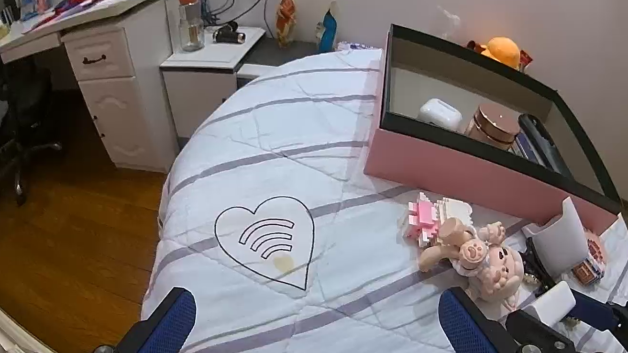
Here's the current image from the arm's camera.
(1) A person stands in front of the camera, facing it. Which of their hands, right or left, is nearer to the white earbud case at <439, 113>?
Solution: left
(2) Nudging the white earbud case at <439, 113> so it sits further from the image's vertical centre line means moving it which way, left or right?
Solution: right
